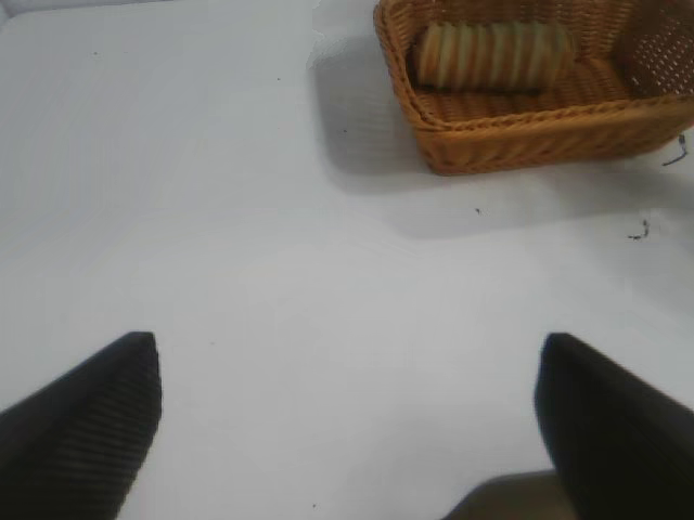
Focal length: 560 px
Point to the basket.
522,119
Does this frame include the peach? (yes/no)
No.
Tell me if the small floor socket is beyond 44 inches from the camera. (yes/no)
I can't tell, because I don't see any small floor socket.
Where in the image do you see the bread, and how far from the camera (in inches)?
492,53, 18.3 inches
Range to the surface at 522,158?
Depth: 16.9 inches.
